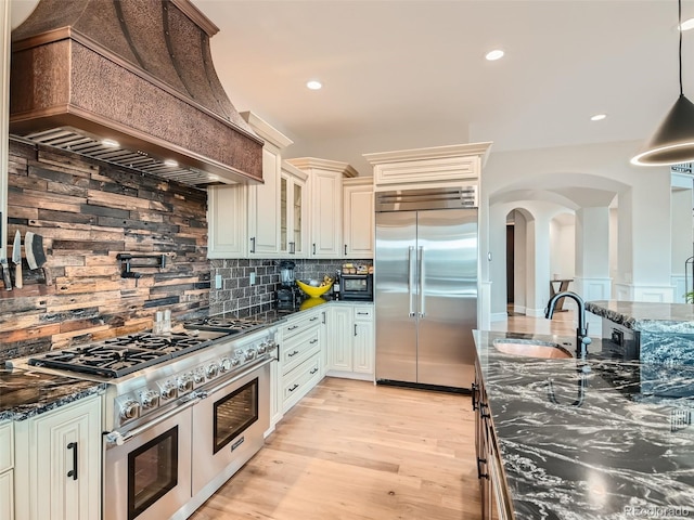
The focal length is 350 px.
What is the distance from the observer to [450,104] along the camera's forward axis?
352 cm

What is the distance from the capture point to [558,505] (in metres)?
0.67

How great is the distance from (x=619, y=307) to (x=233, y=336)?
2267 millimetres

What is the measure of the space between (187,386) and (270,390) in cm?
97

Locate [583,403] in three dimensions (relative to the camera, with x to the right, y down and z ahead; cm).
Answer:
(79, 48, 114)

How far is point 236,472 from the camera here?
229cm

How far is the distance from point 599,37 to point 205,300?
3554mm

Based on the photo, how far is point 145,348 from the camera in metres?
1.85

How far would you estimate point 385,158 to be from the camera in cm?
377

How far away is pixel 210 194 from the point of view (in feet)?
9.26

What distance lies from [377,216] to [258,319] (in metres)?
1.78

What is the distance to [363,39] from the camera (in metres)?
2.45

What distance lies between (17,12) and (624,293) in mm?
6497

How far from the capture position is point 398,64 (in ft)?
9.10

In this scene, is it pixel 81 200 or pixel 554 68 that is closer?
pixel 81 200

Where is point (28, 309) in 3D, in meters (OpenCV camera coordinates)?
(-1.54, 0.24, 1.67)

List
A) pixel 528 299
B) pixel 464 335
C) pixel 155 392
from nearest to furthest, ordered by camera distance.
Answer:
pixel 155 392 → pixel 464 335 → pixel 528 299

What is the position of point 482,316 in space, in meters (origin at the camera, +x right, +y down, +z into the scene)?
(1.62, 0.68, 4.13)

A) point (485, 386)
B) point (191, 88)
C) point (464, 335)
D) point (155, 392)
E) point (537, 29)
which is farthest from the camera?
point (464, 335)

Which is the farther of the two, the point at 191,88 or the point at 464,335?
the point at 464,335

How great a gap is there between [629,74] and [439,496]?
367 cm

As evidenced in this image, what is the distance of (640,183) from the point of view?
15.1 feet

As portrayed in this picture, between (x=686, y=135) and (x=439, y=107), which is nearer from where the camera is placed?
(x=686, y=135)
